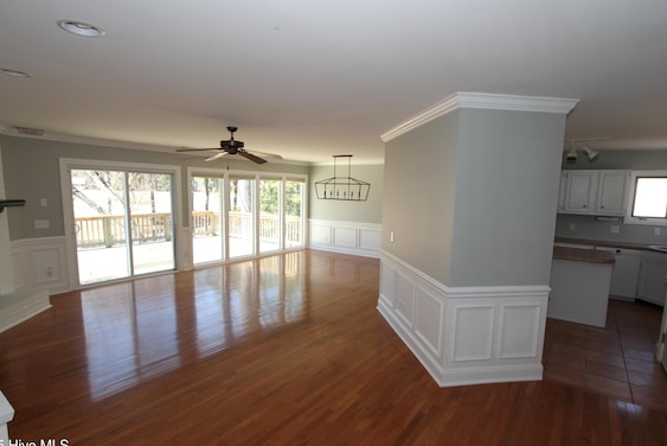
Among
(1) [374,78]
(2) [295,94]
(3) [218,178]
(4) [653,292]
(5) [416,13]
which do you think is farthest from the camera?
(3) [218,178]

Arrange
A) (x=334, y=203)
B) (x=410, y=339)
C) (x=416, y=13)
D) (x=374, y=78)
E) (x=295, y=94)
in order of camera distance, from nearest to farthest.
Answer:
(x=416, y=13), (x=374, y=78), (x=295, y=94), (x=410, y=339), (x=334, y=203)

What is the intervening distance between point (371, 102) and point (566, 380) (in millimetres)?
3052

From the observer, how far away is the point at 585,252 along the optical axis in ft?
13.8

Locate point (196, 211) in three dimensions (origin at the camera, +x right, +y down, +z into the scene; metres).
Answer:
(-2.92, -0.25, 6.79)

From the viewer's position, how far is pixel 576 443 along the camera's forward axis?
216 centimetres

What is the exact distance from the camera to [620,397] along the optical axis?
8.61 ft

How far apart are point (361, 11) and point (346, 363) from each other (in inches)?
115

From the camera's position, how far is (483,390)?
2732 millimetres

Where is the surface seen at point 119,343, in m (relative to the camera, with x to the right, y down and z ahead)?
(-2.31, 1.29, 3.50)

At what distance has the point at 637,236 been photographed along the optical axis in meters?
5.03

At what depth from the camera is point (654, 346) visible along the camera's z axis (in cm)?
345

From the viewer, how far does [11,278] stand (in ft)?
14.7

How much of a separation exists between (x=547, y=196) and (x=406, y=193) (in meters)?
1.35

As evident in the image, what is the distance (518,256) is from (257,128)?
10.5ft

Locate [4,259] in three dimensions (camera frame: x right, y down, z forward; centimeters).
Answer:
(-443, 48, 436)

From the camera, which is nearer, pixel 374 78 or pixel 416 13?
pixel 416 13

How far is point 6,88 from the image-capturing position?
2.46 metres

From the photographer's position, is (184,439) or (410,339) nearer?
(184,439)

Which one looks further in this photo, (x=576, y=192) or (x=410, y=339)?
(x=576, y=192)

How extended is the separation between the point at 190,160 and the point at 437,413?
6005mm

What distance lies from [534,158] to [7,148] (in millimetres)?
6504

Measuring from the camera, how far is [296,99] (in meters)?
2.58
